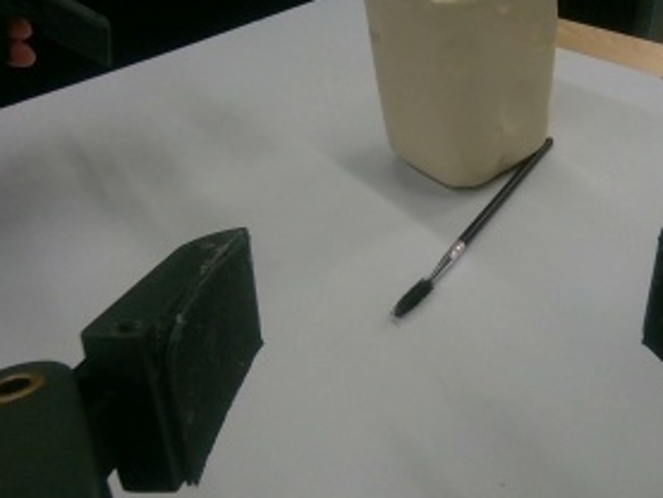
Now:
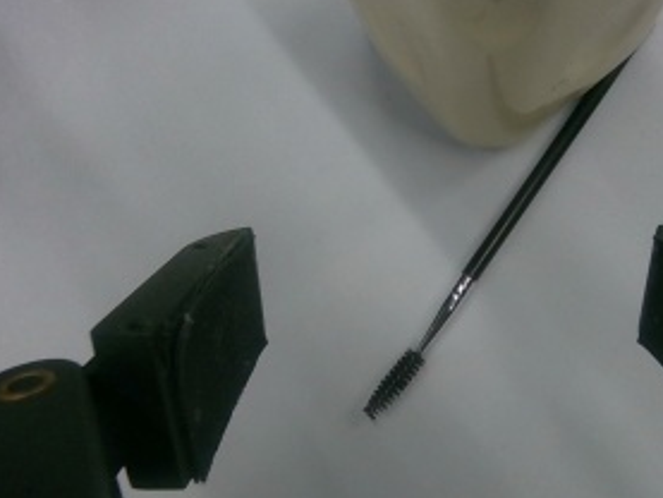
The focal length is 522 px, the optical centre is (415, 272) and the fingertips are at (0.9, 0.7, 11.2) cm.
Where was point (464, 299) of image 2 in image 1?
[458, 260]
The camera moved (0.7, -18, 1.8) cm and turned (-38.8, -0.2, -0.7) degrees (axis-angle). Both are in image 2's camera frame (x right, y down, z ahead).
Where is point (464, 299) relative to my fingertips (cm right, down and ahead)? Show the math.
In image 1: (458, 260)
Lens distortion: small
Without the rotation = (458, 260) rotated by (38.8, 0.2, 0.7) degrees = (476, -167)
Parallax in y = -167 - 299 = -466 px
Pixels from centre = -167 - 272 = -439 px
Depth = (focal length × move down - pixels from centre × move ahead) / parallax = (522 × (-18) - (-439) × 1.8) / (-466) = (-9396 - (-790.2)) / (-466) = -8605.8 / (-466) = 18.5 cm
Right of the camera = (x - centre x) × depth / focal length = (464 - 415) × 18.5 / 522 = 1.7 cm
Down from the camera = (y - centre y) × depth / focal length = (299 - 272) × 18.5 / 522 = 1.0 cm
Offset = (right, down, depth) - fingertips = (1.7, 1.0, 18.5) - (0.9, 0.7, 11.2) = (0.8, 0.3, 7.3) cm
Would closing now pinch that exact spot? no
